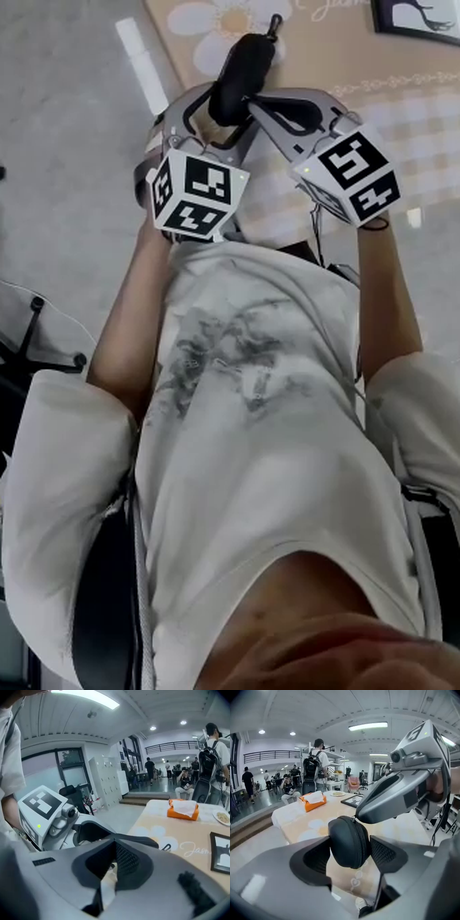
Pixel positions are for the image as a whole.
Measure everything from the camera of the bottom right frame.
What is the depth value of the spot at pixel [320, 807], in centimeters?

39 cm

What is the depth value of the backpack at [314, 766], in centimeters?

110 cm

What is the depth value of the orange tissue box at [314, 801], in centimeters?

36 cm

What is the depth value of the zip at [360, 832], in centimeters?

10 cm

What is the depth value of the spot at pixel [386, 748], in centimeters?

298 cm

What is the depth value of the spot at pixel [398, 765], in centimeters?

9 cm

